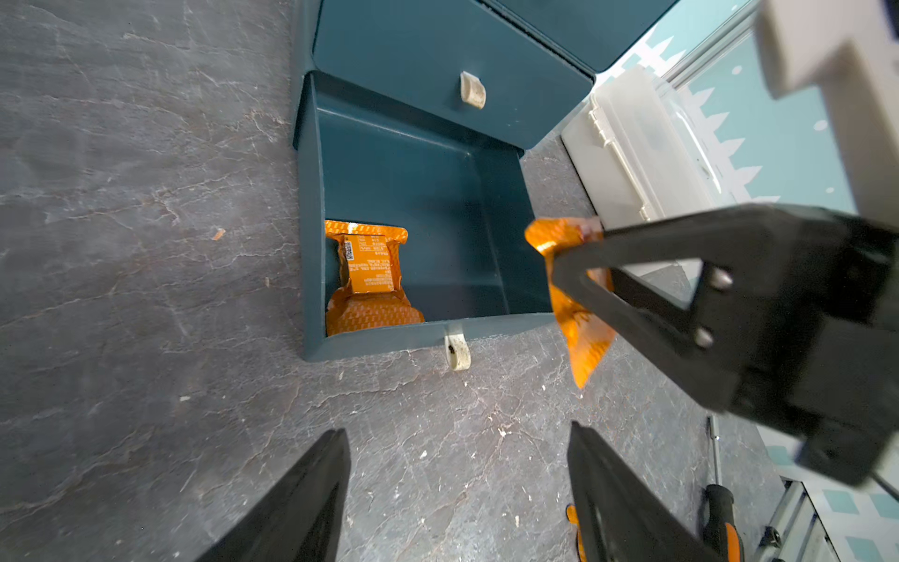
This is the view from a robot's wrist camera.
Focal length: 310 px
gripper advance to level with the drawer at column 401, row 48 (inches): 6
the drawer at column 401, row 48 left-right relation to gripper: left
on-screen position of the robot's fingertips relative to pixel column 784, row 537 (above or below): above
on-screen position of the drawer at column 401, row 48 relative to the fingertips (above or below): above
